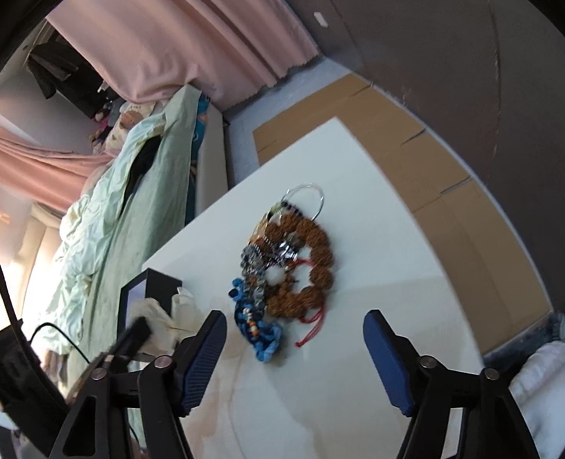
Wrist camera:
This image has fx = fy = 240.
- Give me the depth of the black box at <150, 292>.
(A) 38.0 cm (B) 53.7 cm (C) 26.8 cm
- (C)
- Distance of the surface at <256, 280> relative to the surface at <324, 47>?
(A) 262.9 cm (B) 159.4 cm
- (B)
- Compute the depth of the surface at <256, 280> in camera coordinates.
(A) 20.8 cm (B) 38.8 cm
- (A)
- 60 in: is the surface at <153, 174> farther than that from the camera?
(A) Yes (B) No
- (B)
